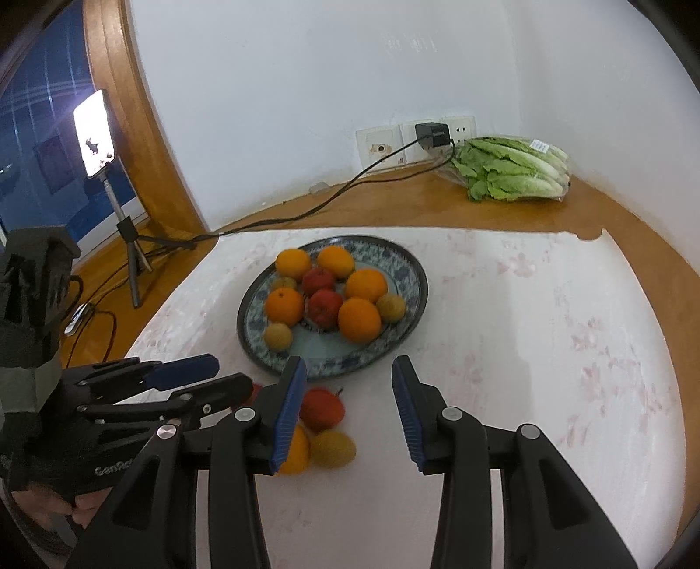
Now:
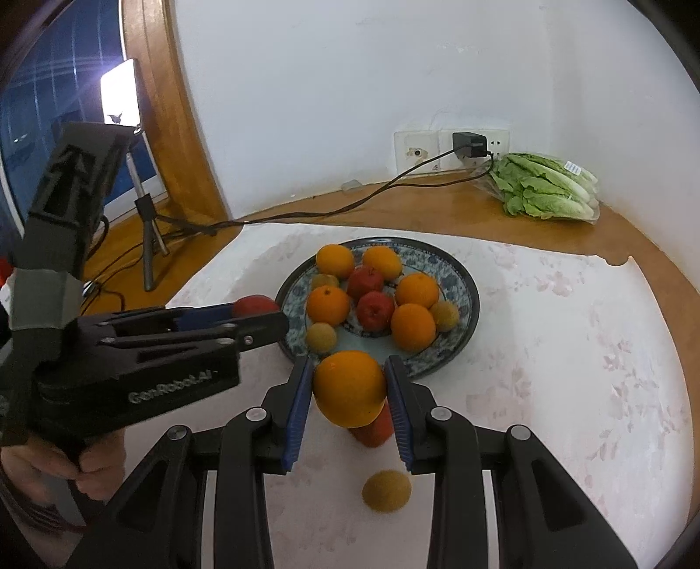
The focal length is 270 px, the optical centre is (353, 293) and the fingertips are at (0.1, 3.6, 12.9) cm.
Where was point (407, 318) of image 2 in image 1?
[350, 312]
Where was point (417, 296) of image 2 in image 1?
[362, 290]
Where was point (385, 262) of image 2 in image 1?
[334, 261]
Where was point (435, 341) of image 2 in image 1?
[384, 332]
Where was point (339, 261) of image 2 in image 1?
[296, 264]
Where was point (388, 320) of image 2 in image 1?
[336, 316]
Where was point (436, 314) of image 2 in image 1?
[381, 306]
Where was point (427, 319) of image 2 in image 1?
[371, 312]
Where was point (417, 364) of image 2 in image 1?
[364, 356]
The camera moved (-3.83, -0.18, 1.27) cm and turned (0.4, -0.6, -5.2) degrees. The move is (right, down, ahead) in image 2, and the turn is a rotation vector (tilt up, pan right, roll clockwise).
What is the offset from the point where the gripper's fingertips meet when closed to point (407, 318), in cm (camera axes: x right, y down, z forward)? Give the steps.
Match in image 1: (350, 312)
Lens distortion: small
Without the rotation = (350, 312) rotated by (-0.4, 0.6, 5.2) degrees = (351, 314)
Shift in x = 351 − 407 = -56 px
Pixels from centre = 351 − 353 = -2 px
Depth = (focal length × move right − pixels from centre × move ahead) ÷ shift = (270 × (-3.83) − (-2) × 1.27) ÷ (-56) = (-1034.1 − (-2.54)) ÷ (-56) = -1031.56 ÷ (-56) = 18.4 cm
Right of the camera = (x − centre x) × depth ÷ focal length = (407 − 353) × 18.4 ÷ 270 = 3.7 cm
Down from the camera = (y − centre y) × depth ÷ focal length = (318 − 293) × 18.4 ÷ 270 = 1.7 cm
From the fingertips = (right, down, depth) − fingertips = (3.7, 1.7, 18.4) − (0.1, 3.6, 12.9) = (3.6, -1.9, 5.5) cm
Between the fingers? no
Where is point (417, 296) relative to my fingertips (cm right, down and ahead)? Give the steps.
Match in image 1: (362, 290)
Lens distortion: small
Without the rotation = (362, 290) rotated by (-0.4, 0.6, 5.2) degrees = (365, 293)
Shift in x = 365 − 417 = -52 px
Pixels from centre = 365 − 353 = 12 px
Depth = (focal length × move right − pixels from centre × move ahead) ÷ shift = (270 × (-3.83) − 12 × 1.27) ÷ (-52) = (-1034.1 − 15.24) ÷ (-52) = -1049.34 ÷ (-52) = 20.2 cm
Right of the camera = (x − centre x) × depth ÷ focal length = (417 − 353) × 20.2 ÷ 270 = 4.8 cm
Down from the camera = (y − centre y) × depth ÷ focal length = (296 − 293) × 20.2 ÷ 270 = 0.2 cm
From the fingertips = (right, down, depth) − fingertips = (4.8, 0.2, 20.2) − (0.1, 3.6, 12.9) = (4.7, -3.4, 7.3) cm
Between the fingers? no
